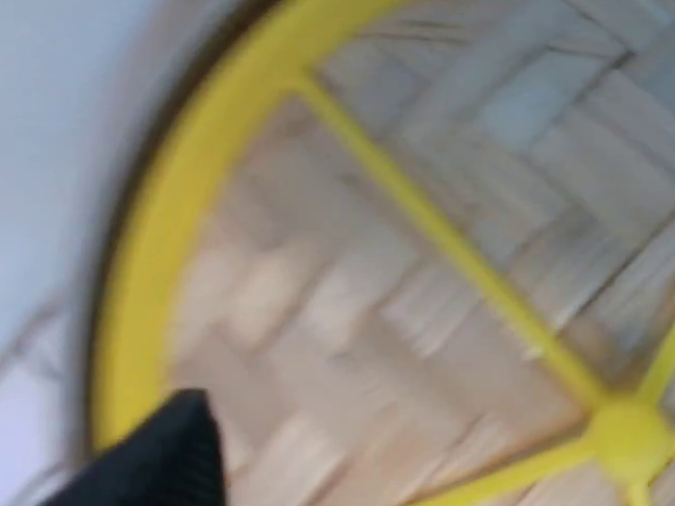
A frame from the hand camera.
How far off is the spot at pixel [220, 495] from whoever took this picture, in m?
about 0.115 m

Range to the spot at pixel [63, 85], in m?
about 0.222 m

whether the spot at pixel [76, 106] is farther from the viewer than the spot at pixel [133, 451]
yep

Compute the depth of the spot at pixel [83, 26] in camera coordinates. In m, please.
about 0.211 m

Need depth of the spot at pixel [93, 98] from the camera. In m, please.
about 0.232 m

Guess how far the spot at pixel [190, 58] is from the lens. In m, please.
about 0.236 m

